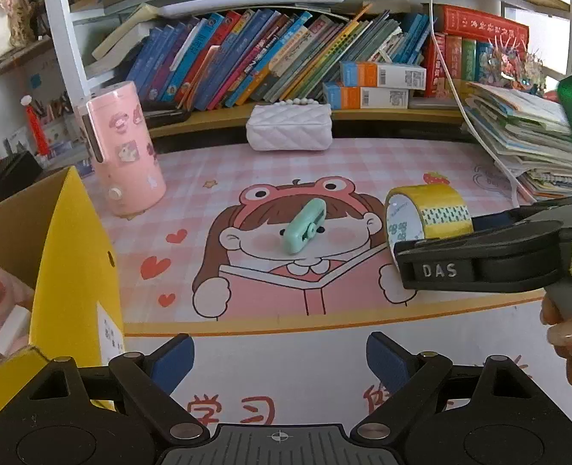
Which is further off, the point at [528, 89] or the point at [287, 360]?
the point at [528, 89]
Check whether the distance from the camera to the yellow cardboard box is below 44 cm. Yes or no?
yes
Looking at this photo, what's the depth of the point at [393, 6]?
47.6 cm
